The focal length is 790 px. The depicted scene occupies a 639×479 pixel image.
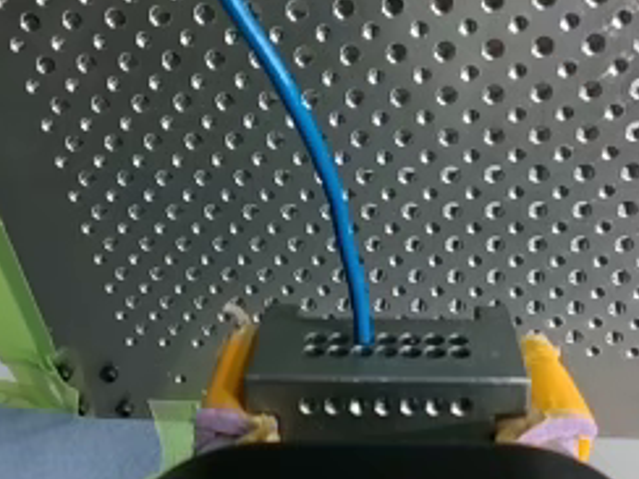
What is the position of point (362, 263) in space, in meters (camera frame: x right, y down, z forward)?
(0.022, 0.012, 0.406)

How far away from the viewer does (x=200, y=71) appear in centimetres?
35.4

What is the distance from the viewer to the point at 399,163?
0.363m

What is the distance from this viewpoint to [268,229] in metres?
0.400

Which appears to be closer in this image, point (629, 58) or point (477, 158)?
point (629, 58)

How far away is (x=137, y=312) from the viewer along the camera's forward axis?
453 millimetres

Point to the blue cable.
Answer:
[307,129]

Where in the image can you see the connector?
[383, 365]

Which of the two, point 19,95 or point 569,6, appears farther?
point 19,95

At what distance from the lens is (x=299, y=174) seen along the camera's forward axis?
376mm

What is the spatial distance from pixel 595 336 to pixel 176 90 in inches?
9.54

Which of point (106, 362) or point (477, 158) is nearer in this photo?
point (477, 158)

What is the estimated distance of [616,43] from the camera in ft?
1.019

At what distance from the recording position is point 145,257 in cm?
42.6

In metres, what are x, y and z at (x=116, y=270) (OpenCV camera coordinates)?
(-0.109, 0.017, 0.437)

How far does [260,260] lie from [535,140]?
0.154m

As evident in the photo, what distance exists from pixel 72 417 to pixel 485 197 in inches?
14.57

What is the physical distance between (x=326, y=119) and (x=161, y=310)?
0.160m

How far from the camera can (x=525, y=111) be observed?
336mm
